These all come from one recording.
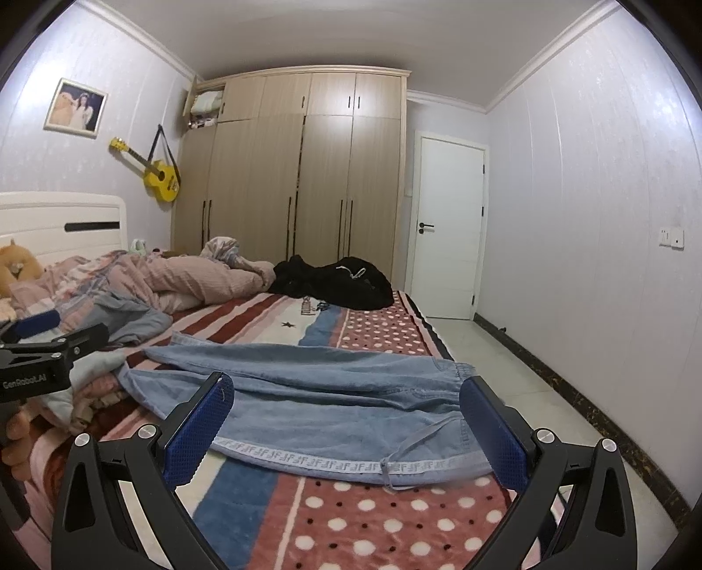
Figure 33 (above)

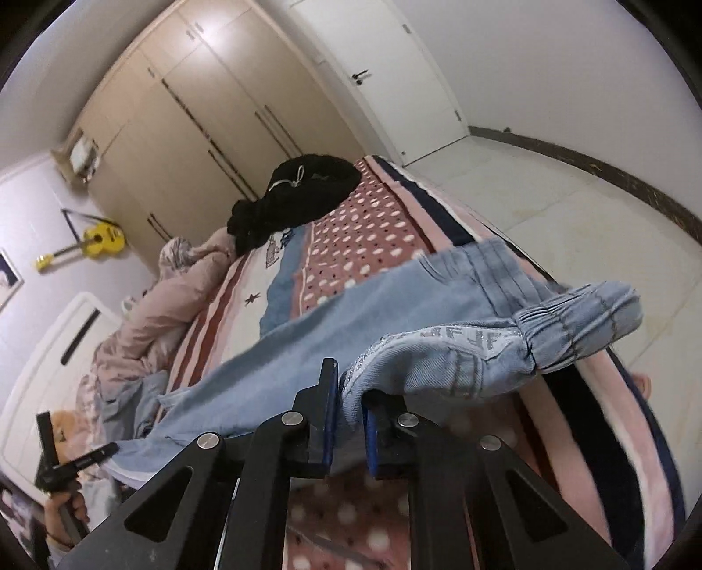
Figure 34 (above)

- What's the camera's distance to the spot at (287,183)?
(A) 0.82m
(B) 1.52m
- (A) 0.82m
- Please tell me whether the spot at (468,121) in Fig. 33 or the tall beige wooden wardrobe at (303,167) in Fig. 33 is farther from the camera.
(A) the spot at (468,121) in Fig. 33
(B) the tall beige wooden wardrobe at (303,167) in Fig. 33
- (A) the spot at (468,121) in Fig. 33
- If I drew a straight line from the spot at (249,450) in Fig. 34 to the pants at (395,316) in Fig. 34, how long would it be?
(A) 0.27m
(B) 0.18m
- (A) 0.27m
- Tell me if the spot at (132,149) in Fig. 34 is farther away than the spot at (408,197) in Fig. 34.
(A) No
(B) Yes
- (B) Yes
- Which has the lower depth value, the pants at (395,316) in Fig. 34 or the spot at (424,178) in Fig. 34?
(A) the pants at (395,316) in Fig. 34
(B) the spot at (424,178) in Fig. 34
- (A) the pants at (395,316) in Fig. 34
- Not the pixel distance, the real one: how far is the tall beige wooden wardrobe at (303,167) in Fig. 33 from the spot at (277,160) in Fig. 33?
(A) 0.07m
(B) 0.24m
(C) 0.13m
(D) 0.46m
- (B) 0.24m
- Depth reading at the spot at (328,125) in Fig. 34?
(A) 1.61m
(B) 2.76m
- (A) 1.61m
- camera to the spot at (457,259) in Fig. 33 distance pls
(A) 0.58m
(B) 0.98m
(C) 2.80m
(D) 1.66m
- (C) 2.80m
